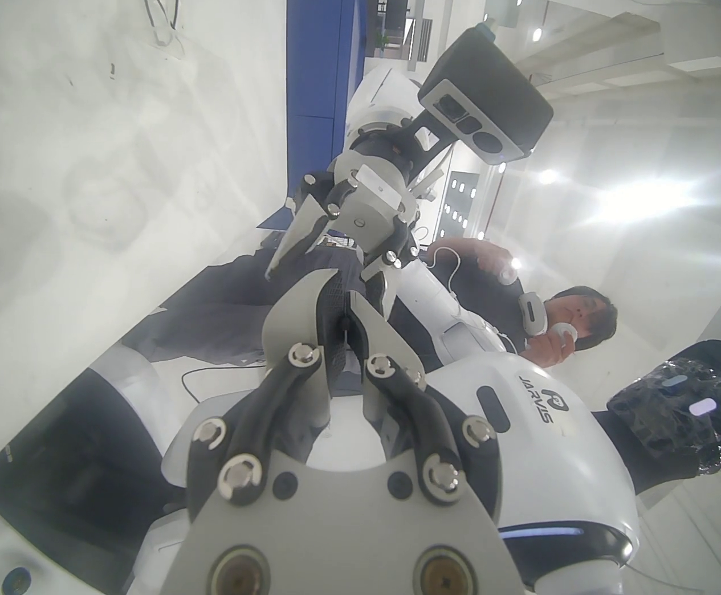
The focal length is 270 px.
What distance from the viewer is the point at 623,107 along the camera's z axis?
13.821 ft

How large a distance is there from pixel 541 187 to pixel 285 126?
666.6 centimetres

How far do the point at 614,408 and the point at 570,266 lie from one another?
582.4 centimetres

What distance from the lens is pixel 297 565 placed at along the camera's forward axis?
4.8 centimetres

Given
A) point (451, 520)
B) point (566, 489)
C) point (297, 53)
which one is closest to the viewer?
point (451, 520)

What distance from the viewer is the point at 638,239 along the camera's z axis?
4.067 meters

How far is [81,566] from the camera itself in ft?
1.421

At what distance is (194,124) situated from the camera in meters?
0.301

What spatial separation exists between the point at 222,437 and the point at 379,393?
45mm

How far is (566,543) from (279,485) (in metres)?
0.382

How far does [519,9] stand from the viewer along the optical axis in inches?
188.29

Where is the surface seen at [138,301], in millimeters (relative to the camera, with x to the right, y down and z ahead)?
(-215, 4, 248)

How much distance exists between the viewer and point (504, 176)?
6540 millimetres

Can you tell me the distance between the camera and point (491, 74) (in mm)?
129

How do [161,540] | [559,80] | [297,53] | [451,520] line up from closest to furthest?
1. [451,520]
2. [161,540]
3. [297,53]
4. [559,80]

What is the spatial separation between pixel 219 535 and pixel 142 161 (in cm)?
30.6

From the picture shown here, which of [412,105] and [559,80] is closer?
[412,105]

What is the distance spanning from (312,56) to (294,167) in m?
0.257

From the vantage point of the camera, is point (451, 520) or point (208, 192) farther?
point (208, 192)

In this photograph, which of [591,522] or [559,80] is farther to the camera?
[559,80]

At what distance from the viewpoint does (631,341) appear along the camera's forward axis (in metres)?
4.088

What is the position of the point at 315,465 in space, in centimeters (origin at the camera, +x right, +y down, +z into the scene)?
(-5.8, 21.8, 34.6)

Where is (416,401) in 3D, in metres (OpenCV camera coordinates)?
(0.016, 0.030, 0.078)
